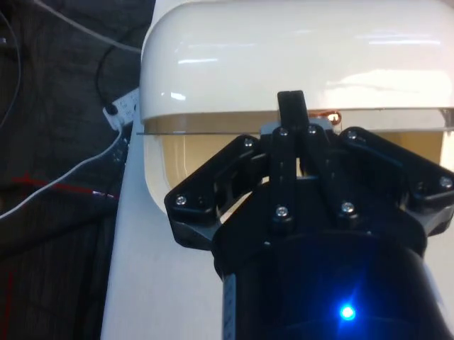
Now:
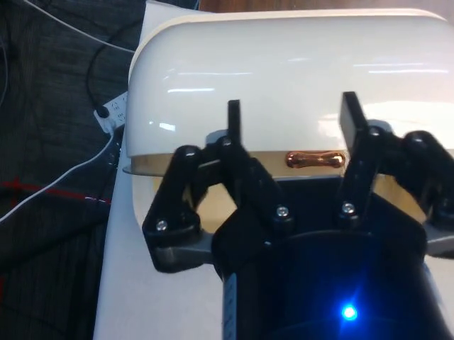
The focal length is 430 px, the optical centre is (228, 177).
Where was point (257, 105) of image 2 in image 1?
[259, 74]
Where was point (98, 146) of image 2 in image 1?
[106, 144]
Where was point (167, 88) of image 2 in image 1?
[177, 60]
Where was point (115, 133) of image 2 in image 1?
[124, 130]
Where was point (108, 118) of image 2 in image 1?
[116, 115]
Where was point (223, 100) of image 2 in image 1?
[230, 71]
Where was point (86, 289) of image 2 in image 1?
[93, 283]
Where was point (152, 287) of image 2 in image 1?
[161, 264]
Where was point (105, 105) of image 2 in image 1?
[113, 103]
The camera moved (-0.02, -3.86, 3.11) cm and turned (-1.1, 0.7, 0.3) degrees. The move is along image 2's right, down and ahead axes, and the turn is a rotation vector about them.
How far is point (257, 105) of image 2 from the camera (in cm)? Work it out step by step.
Match in image 1: (259, 74)
Lens distortion: small
Without the rotation = (259, 74) rotated by (1.1, -0.7, -0.3) degrees = (253, 65)
Shift in y = 65 - 105 = -40 px
Pixels from centre = 65 - 177 = -112 px
Depth = (focal length × move down - pixels from centre × move ahead) / shift = (430 × (-3.86) - (-112) × 3.11) / (-40) = (-1659.8 - (-348.32)) / (-40) = -1311.48 / (-40) = 32.8 cm
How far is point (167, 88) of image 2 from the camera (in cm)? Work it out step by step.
Match in image 1: (177, 60)
Lens distortion: small
Without the rotation = (177, 60) rotated by (1.1, -0.7, -0.3) degrees = (171, 51)
Shift in y = 51 - 88 = -37 px
Pixels from centre = 51 - 177 = -126 px
Depth = (focal length × move down - pixels from centre × move ahead) / shift = (430 × (-3.86) - (-126) × 3.11) / (-37) = (-1659.8 - (-391.86)) / (-37) = -1267.94 / (-37) = 34.3 cm
